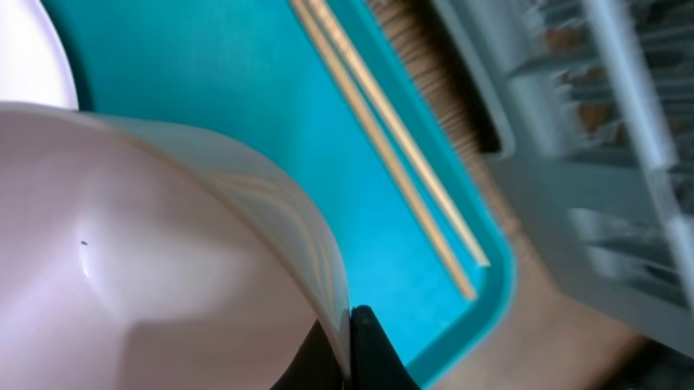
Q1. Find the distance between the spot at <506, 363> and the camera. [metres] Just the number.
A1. 0.280

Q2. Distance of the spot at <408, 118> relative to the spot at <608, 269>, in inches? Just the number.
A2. 5.9

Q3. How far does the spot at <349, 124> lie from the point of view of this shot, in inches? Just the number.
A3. 7.8

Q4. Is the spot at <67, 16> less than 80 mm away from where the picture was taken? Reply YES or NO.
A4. NO.

